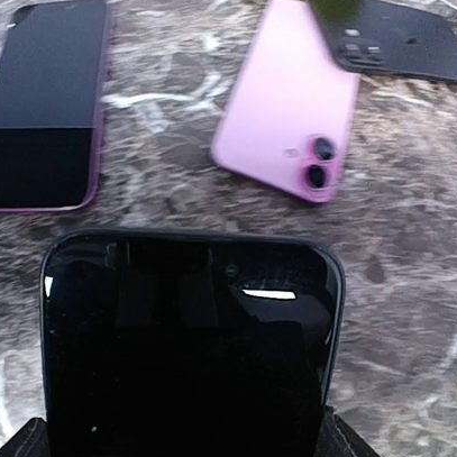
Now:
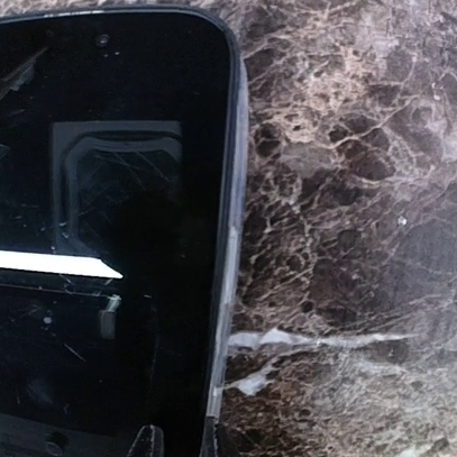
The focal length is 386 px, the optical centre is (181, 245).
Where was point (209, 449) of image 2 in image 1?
on the gripper
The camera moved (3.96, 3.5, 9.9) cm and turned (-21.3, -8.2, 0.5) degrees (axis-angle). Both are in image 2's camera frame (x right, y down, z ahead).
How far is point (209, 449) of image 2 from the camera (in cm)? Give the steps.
Match in image 1: it moves with the camera, so can't triangulate
Depth: about 7.9 cm
